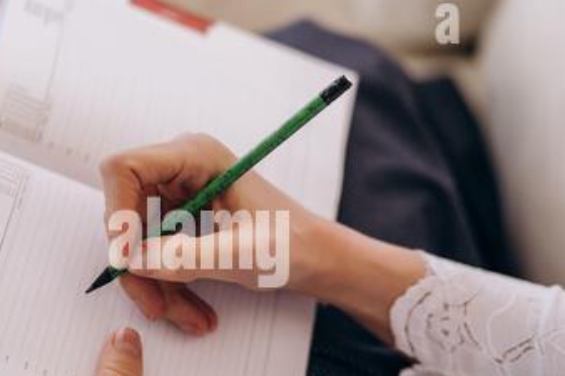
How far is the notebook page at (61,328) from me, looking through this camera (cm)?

63.2 cm or so.

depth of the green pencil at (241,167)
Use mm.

The green pencil at (241,167) sits about 632 mm away.

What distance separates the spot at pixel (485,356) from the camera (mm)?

675 mm or so.

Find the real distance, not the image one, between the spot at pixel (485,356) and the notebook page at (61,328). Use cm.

~22.6 cm

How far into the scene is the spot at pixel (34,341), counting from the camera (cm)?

I'd estimate 62.7 cm.

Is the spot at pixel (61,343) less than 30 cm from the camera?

no

